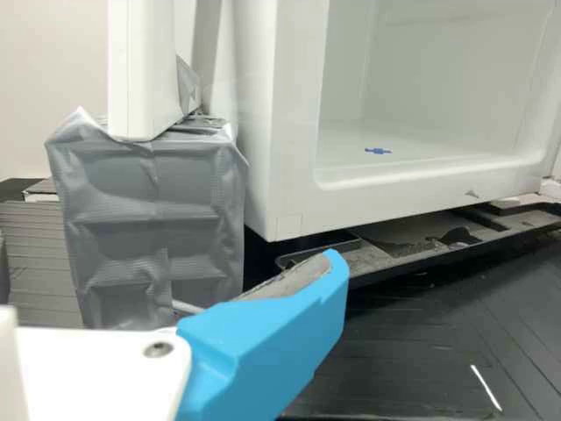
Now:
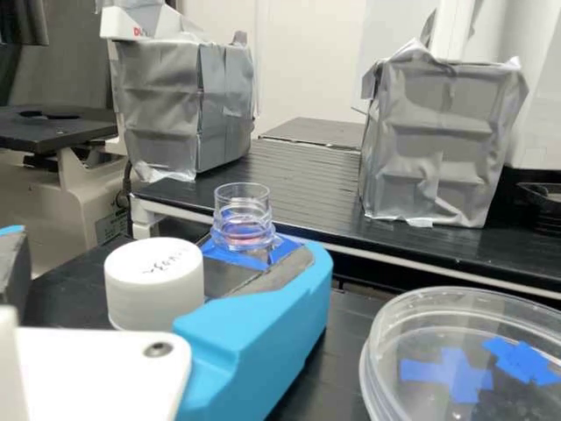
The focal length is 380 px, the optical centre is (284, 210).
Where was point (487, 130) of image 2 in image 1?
[213, 215]
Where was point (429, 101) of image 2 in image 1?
[126, 188]
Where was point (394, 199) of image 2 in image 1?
[121, 311]
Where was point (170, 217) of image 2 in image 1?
out of view
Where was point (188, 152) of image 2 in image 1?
out of view
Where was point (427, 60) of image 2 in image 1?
[103, 137]
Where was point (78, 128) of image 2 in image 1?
out of view
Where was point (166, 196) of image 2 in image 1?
out of view
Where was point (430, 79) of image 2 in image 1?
[119, 161]
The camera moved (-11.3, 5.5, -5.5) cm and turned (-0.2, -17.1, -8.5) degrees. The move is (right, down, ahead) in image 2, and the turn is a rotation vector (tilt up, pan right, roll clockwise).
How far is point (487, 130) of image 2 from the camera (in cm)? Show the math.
Match in image 1: (213, 215)
Lens distortion: small
Corrected for the turn = (213, 215) rotated by (0.2, 17.1, 8.5) degrees = (327, 212)
Shift in x = 327 - 487 = -160 px
Pixels from centre = 327 - 284 = 43 px
Depth = (focal length · move right - pixels from centre · move ahead) / shift = (380 · (-11.3) - 43 · (-5.5)) / (-160) = (-4294 - (-236.5)) / (-160) = -4057.5 / (-160) = 25.4 cm
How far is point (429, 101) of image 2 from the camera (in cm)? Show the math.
Match in image 1: (126, 188)
Lens distortion: small
Corrected for the turn = (126, 188) rotated by (0.2, 17.1, 8.5) degrees = (252, 175)
Shift in x = 252 - 429 = -177 px
Pixels from centre = 252 - 284 = -32 px
Depth = (focal length · move right - pixels from centre · move ahead) / shift = (380 · (-11.3) - (-32) · (-5.5)) / (-177) = (-4294 - 176) / (-177) = -4470 / (-177) = 25.3 cm
